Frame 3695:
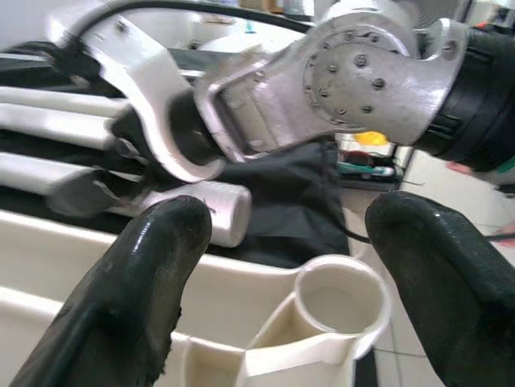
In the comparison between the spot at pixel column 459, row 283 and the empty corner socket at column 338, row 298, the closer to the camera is the spot at pixel column 459, row 283.
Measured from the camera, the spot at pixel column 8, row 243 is 23.5 centimeters away.
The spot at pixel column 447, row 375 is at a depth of 6.8 centimeters.
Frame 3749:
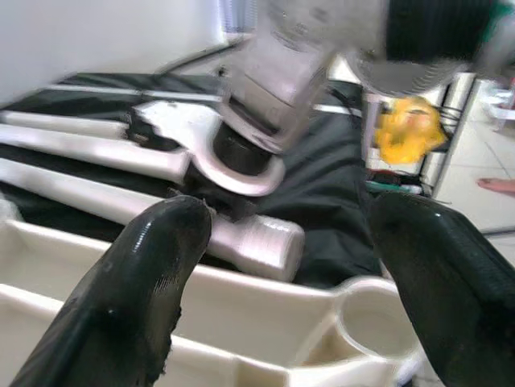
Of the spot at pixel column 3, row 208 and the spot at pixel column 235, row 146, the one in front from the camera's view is the spot at pixel column 235, row 146.
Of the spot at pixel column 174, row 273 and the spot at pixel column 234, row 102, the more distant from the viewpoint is the spot at pixel column 234, row 102.
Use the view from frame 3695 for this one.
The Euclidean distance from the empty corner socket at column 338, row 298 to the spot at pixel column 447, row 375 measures 13.6 centimeters.
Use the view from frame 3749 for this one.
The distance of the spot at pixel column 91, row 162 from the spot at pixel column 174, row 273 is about 39.5 centimeters.
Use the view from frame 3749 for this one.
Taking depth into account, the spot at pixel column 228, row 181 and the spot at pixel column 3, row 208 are 20.2 centimeters apart.
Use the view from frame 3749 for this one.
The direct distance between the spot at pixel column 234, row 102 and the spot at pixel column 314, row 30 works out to 6.4 centimeters.
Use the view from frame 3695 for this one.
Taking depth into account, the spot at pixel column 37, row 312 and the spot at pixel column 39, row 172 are 14.4 centimeters apart.
